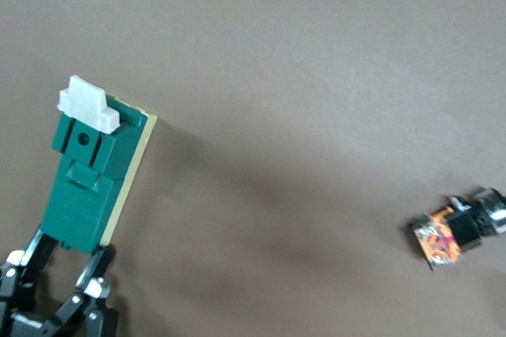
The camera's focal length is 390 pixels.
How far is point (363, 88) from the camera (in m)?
0.282
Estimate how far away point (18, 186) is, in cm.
32.3
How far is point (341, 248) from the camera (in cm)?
31.1
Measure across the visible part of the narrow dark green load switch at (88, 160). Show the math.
True span ≈ 11.9 cm
Edges: (58, 239), (112, 97)
Apparent span = √((112 - 58)² + (239 - 97)²) = 152 px
